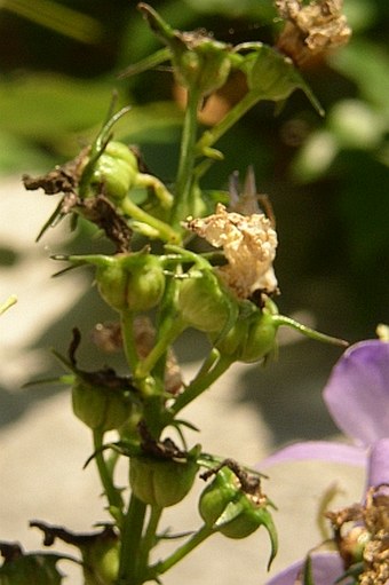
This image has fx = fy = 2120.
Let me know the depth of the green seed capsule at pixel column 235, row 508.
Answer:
24 cm
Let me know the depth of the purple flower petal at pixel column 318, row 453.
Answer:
27 cm
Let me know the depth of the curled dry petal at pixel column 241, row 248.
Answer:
25 cm
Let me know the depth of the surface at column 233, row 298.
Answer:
24 cm
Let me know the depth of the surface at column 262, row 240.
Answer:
25 cm
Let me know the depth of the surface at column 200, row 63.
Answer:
25 cm
